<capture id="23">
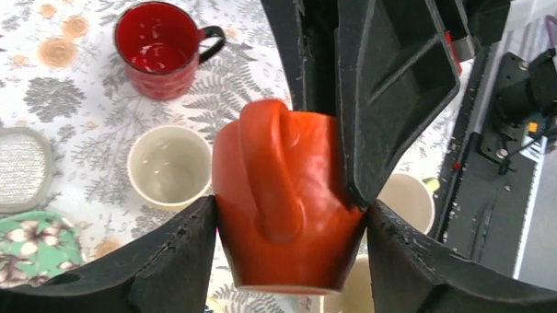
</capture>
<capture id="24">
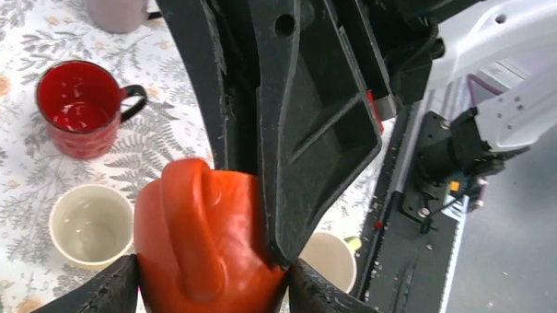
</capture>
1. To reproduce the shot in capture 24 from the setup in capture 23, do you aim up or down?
up
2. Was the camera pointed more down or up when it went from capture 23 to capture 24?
up
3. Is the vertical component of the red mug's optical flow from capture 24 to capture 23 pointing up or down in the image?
up
